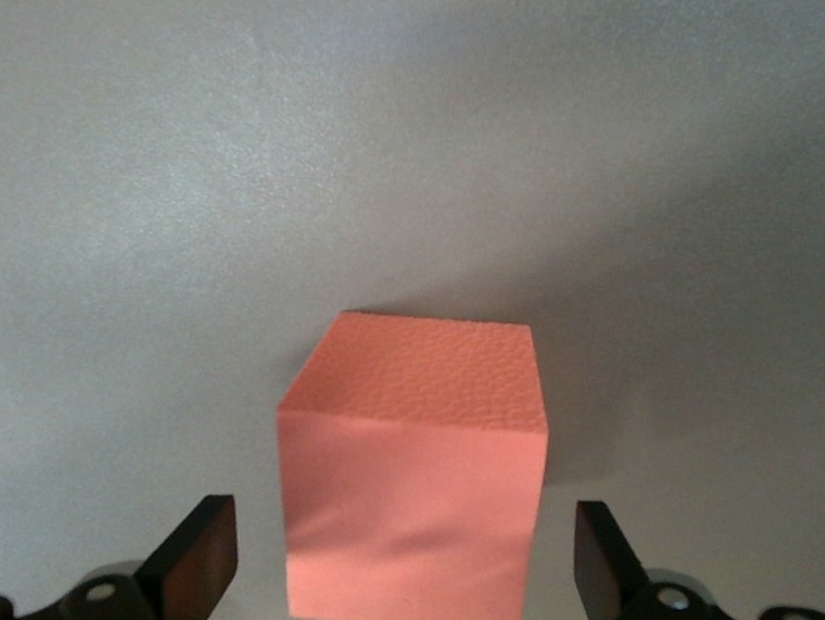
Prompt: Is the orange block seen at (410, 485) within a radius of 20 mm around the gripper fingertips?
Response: no

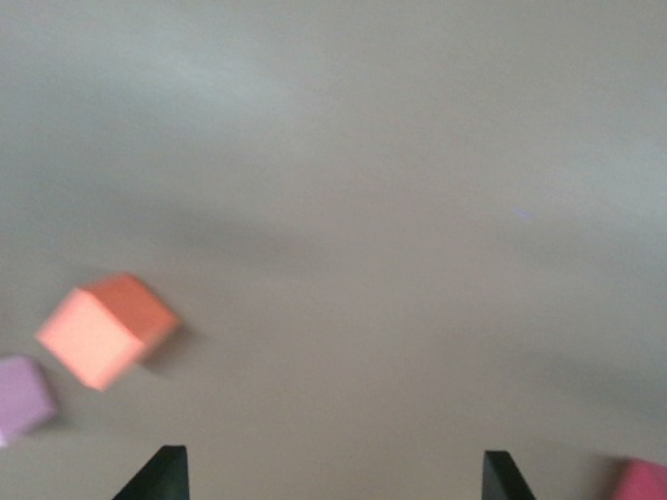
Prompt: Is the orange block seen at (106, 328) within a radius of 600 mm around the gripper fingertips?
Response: yes

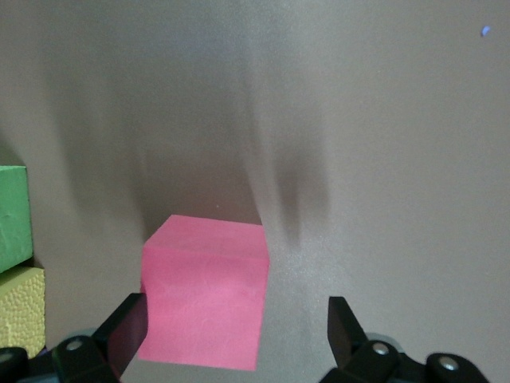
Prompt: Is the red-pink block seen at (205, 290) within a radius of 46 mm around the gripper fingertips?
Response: yes

